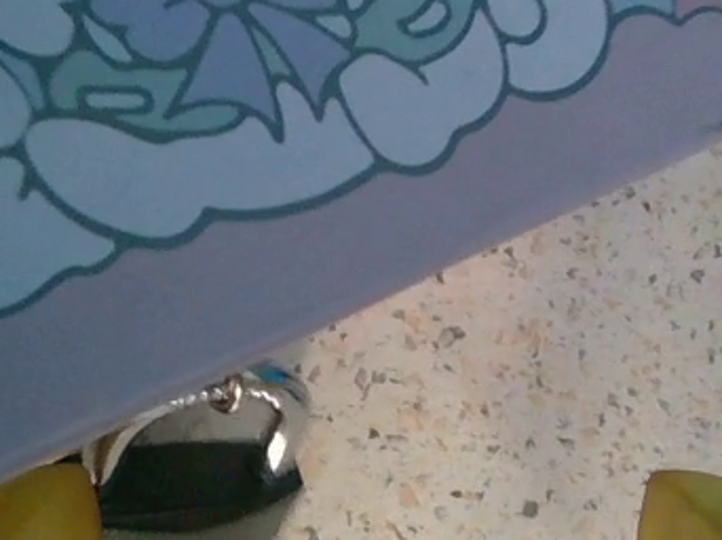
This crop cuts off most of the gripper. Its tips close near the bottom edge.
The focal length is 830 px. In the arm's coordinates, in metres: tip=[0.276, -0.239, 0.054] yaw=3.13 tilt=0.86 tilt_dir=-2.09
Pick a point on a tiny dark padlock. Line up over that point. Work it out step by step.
Tiny dark padlock: at (197, 479)
Spot straight below the gripper: (269, 496)
Gap right in the image ≈ -0.012 m
Gap up in the image ≈ 0.003 m
Image right, in the arm's axes = (cos(yaw), sin(yaw)) = (cos(3.13), sin(3.13)) = (-1.000, 0.012)
Image up, in the arm's axes = (-sin(yaw), cos(yaw)) = (-0.012, -1.000)
Move = gap right × image right + gap up × image up = -0.012 × (-1.000, 0.012) + 0.003 × (-0.012, -1.000) = (0.012, -0.003) m
New position = tip + move = (0.276, -0.239) + (0.012, -0.003) = (0.288, -0.242) m
Distance to move = √(0.012² + (-0.003)²) = 0.012 m
Already lined up (within 0.02 m)? 0.012 < 0.02, so yes
